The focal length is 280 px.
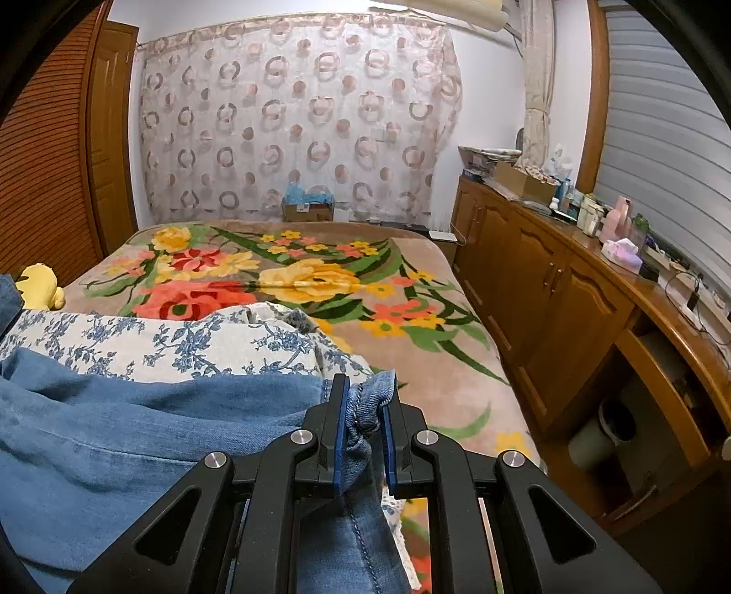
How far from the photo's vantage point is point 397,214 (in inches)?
71.96

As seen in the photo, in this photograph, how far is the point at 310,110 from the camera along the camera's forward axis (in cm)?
145.2

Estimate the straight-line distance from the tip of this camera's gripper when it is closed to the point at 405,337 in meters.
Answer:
0.571

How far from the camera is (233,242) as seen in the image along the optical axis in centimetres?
104.1

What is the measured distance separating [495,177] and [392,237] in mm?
752

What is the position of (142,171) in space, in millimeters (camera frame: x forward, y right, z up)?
(1477, -1621, 1037)

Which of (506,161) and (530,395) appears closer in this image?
(530,395)

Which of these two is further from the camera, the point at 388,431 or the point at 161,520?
the point at 388,431

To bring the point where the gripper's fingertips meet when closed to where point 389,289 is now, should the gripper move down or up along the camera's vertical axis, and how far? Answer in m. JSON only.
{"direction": "up", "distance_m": 0.109}

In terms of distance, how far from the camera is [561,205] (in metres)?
1.128

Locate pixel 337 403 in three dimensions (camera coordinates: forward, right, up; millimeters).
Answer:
(95, -9, -30)

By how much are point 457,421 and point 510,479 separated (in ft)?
1.609

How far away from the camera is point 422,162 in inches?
64.68

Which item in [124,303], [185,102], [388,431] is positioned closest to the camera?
[388,431]

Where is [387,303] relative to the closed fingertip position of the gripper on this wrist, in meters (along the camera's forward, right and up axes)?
(0.674, 0.060, 0.063)

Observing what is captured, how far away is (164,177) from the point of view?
1.542 metres

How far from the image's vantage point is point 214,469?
0.200 ft

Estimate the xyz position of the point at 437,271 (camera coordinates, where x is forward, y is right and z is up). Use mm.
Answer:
(1023, 257, 150)

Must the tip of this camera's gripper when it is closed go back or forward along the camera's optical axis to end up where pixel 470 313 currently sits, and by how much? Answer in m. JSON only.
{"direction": "forward", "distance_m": 0.680}

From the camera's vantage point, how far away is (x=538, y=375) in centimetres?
103.6

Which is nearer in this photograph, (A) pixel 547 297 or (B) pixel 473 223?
(A) pixel 547 297

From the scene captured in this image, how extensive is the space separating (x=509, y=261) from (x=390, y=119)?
109.3cm

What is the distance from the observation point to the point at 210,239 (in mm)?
1056

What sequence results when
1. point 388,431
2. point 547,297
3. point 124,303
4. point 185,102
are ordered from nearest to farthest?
point 388,431 < point 124,303 < point 547,297 < point 185,102

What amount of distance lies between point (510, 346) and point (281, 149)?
67.25 inches

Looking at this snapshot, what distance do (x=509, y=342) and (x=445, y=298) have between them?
61.2 cm

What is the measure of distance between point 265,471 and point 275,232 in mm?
1207
